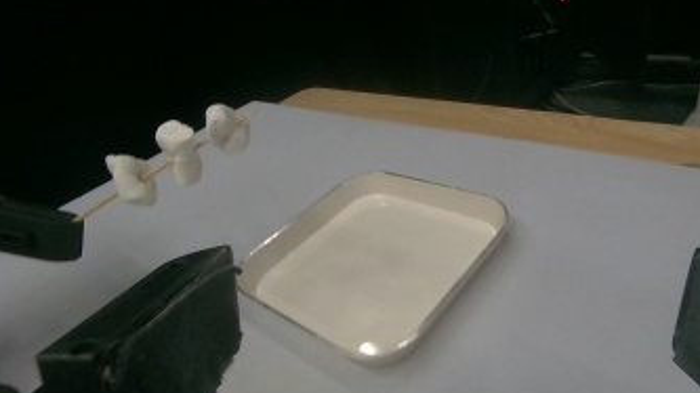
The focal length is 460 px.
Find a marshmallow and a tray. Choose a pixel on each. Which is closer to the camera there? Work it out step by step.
Marshmallow: at (225, 127), depth: about 23.1 cm
Tray: at (362, 270), depth: about 31.2 cm
Compare the depths: 23.1 < 31.2
Closer to the camera: marshmallow
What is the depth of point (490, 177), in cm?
37.0
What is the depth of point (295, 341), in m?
0.28
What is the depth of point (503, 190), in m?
0.35
